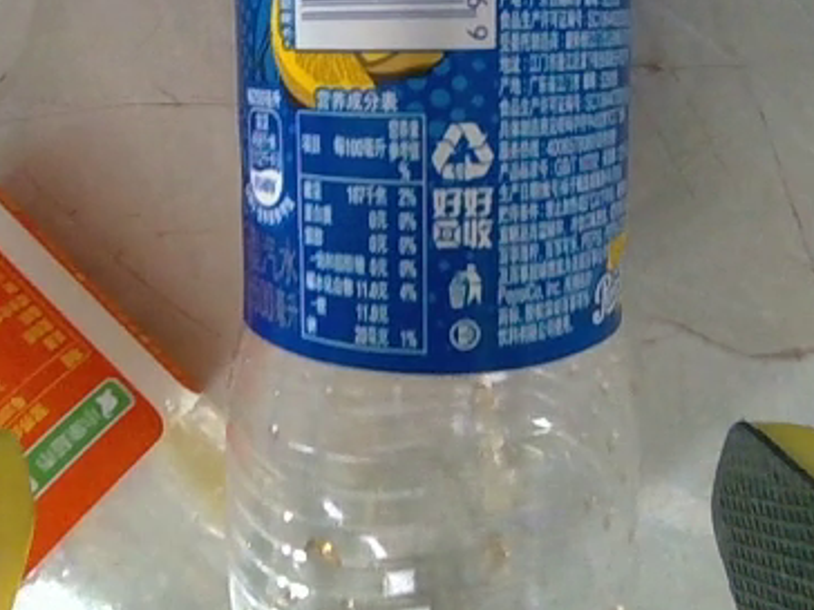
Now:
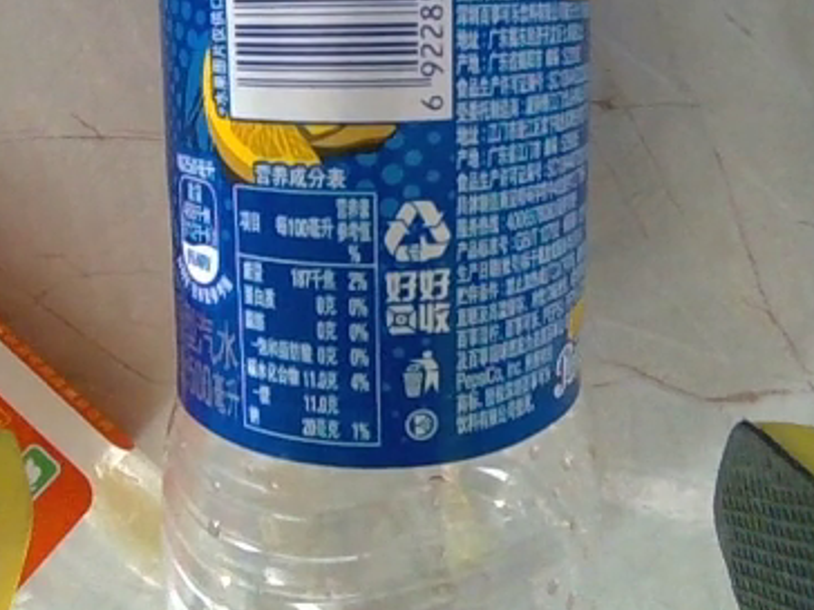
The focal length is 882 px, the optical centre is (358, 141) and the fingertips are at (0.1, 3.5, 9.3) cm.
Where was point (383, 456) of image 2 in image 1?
[429, 363]
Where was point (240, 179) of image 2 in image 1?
[303, 105]
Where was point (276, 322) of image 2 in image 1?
[333, 237]
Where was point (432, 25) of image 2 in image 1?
out of view
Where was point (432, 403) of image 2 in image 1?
[475, 314]
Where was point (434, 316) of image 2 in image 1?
[478, 232]
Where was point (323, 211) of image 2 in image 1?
[376, 132]
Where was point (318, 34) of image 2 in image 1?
out of view
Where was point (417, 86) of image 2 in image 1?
[463, 16]
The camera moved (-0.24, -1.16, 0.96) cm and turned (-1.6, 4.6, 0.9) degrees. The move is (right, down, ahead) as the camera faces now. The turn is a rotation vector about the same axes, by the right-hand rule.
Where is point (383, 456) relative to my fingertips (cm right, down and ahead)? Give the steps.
In image 1: (429, 363)
Lens distortion: small
Without the rotation = (429, 363) rotated by (1.6, -4.6, -0.9) degrees = (361, 336)
Disparity in y = 336 - 456 = -120 px
Pixels from centre = 336 - 141 = 195 px
Depth = (focal length * move down - pixels from centre * move ahead) / disparity = (882 * (-1.16) - 195 * 0.96) / (-120) = (-1023.12 - 187.2) / (-120) = -1210.32 / (-120) = 10.1 cm
Right of the camera = (x - centre x) * depth / focal length = (383 - 358) * 10.1 / 882 = 0.3 cm
Down from the camera = (y - centre y) * depth / focal length = (456 - 141) * 10.1 / 882 = 3.6 cm
Offset = (right, down, depth) - fingertips = (0.3, 3.6, 10.1) - (0.1, 3.5, 9.3) = (0.2, 0.1, 0.8) cm
Between the fingers? maybe
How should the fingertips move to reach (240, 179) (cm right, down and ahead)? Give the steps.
In image 1: (303, 105)
Lens distortion: small
Without the rotation = (303, 105) rotated by (1.6, -4.6, -0.9) degrees = (230, 81)
Disparity in y = 81 - 179 = -98 px
Pixels from centre = 81 - 141 = -60 px
Depth = (focal length * move down - pixels from centre * move ahead) / disparity = (882 * (-1.16) - (-60) * 0.96) / (-98) = (-1023.12 - (-57.6)) / (-98) = -965.52 / (-98) = 9.9 cm
Right of the camera = (x - centre x) * depth / focal length = (240 - 358) * 9.9 / 882 = -1.3 cm
Down from the camera = (y - centre y) * depth / focal length = (179 - 141) * 9.9 / 882 = 0.4 cm
Offset = (right, down, depth) - fingertips = (-1.3, 0.4, 9.9) - (0.1, 3.5, 9.3) = (-1.4, -3.1, 0.6) cm
Between the fingers? no
